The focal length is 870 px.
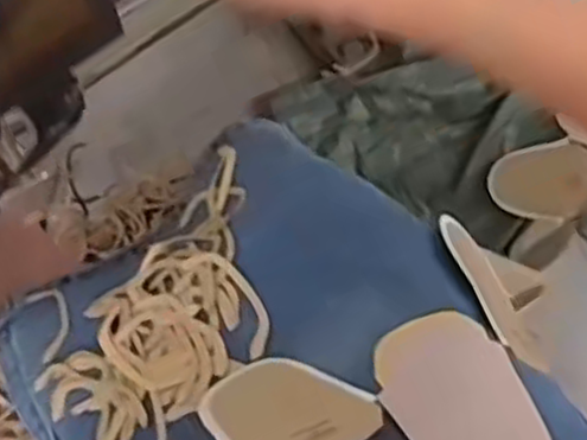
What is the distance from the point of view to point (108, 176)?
47.33 inches

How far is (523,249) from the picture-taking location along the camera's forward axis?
109.0cm

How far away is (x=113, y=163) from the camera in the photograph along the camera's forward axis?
1204mm

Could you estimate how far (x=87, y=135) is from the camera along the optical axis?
1.219 metres

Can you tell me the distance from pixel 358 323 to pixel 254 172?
155 millimetres

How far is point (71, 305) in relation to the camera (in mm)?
702

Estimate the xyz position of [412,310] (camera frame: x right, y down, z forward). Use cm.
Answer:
(8.0, 6.1, 58.8)

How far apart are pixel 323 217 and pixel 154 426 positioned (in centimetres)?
18.6

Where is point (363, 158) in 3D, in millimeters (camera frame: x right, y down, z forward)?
(93, -82, 1166)

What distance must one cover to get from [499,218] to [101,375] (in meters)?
0.627

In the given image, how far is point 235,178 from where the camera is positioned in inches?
27.04

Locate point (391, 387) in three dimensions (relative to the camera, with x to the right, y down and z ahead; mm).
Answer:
(60, 102, 529)

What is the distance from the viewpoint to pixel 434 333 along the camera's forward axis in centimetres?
55.0

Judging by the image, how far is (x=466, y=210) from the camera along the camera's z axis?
43.77 inches

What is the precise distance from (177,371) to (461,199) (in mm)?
608

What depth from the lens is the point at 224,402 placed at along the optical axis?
539 mm
